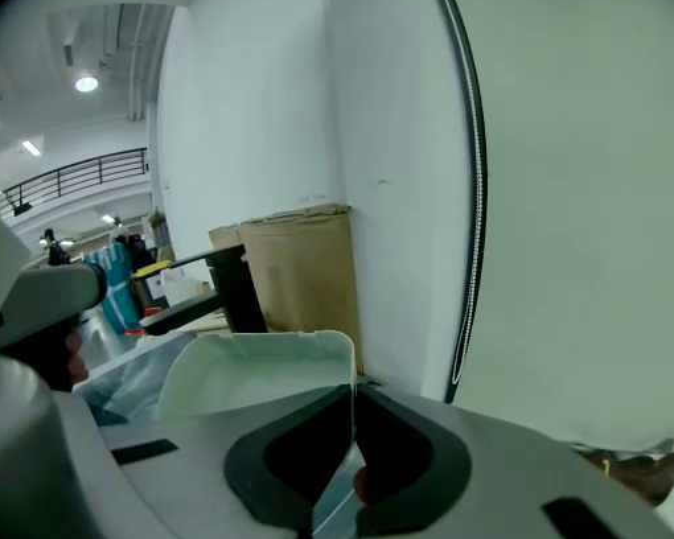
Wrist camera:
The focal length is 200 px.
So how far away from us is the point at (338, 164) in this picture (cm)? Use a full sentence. From the viewpoint of this photo, the point at (338, 164) is 23.2 centimeters away.
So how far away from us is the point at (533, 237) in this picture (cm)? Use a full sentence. From the viewpoint of this photo, the point at (533, 237) is 23.0 centimeters away.
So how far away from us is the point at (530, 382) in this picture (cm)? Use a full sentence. From the viewpoint of this photo, the point at (530, 382) is 25.9 centimeters away.
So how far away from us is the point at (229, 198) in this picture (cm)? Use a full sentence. From the viewpoint of this photo, the point at (229, 198) is 47.8 centimeters away.
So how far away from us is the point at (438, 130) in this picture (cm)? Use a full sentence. From the viewpoint of this photo, the point at (438, 130) is 14.6 centimeters away.
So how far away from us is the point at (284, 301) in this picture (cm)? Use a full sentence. From the viewpoint of this photo, the point at (284, 301) is 34.8 centimeters away.
